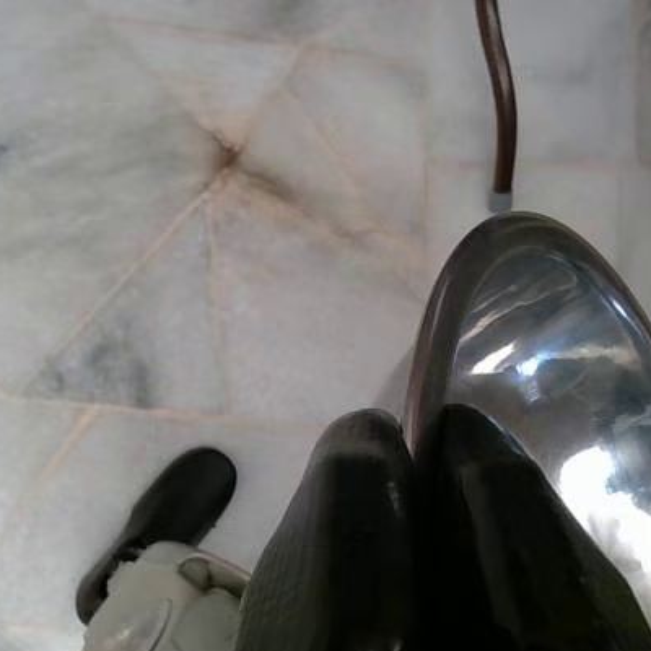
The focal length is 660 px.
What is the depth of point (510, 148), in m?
0.693
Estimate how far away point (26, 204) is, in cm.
60.1
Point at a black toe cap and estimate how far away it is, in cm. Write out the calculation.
Position in the image: (161, 511)
Opposite edges: (80, 618), (226, 456)
Apparent size = sqrt((226 - 80)^2 + (618 - 456)^2) = 218 px
True size ≈ 19.5 cm
Distance = focal length * true size / apparent size = 660 * 19.5 / 218 = 59.0 cm
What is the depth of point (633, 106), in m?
0.841
